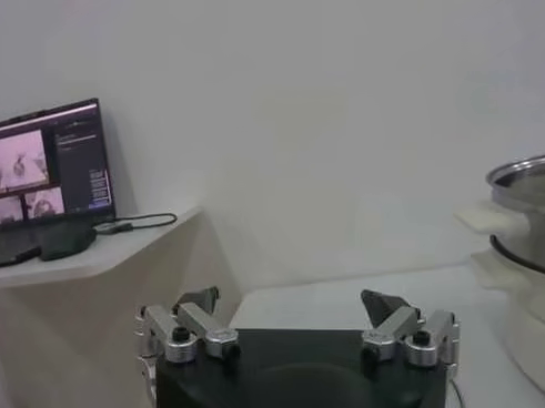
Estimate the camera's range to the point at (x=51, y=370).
The camera is 944 millimetres from the point at (x=51, y=370).
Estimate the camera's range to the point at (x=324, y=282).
The camera is 749 millimetres from the point at (x=324, y=282).
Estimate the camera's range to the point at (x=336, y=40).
The camera is 671 millimetres from the point at (x=336, y=40).
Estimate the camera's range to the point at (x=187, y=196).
The camera is 778 millimetres from the point at (x=187, y=196).
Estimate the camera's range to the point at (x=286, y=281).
The camera is 772 millimetres from the point at (x=286, y=281).
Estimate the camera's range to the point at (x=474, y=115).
The camera is 650 millimetres from the point at (x=474, y=115).
